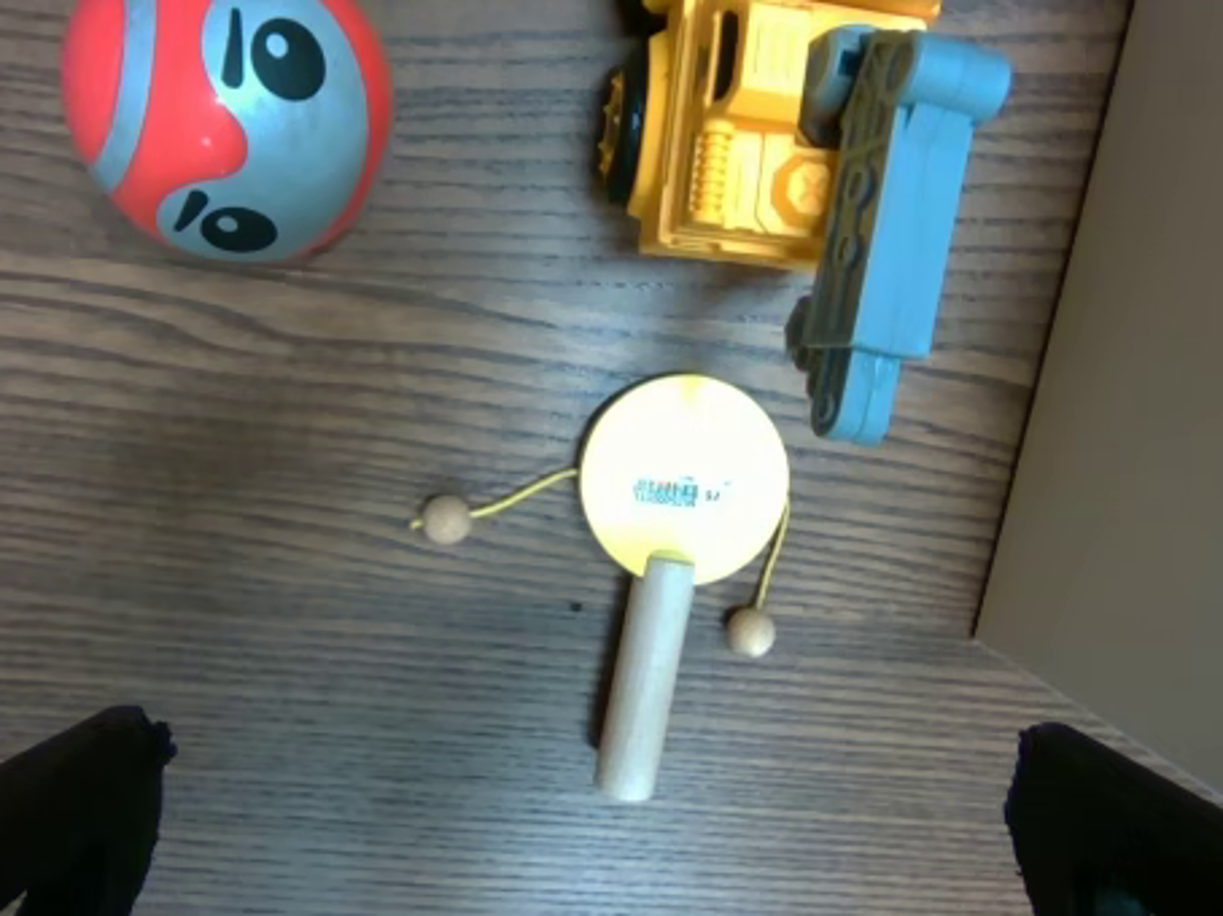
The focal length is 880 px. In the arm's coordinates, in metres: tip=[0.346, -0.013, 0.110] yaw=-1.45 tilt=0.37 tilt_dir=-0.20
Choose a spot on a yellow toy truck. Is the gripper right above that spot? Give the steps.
Yellow toy truck: at (715, 171)
Spot straight below the gripper: (529, 528)
Gap right in the image ~ 0.030 m
Gap up in the image ~ 0.075 m
Image right, in the arm's axes = (cos(yaw), sin(yaw)) = (cos(-1.45), sin(-1.45)) = (0.121, -0.993)
Image up, in the arm's axes = (-sin(yaw), cos(yaw)) = (0.993, 0.121)
Move = gap right * image right + gap up * image up = 0.030 * (0.121, -0.993) + 0.075 * (0.993, 0.121) = (0.078, -0.021) m
Target = tip + move = (0.346, -0.013) + (0.078, -0.021) = (0.424, -0.034) m
Length of the move = sqrt(0.078**2 + (-0.021)**2) = 0.081 m
Lined up (within 0.02 m)? 0.081 >= 0.02, so no
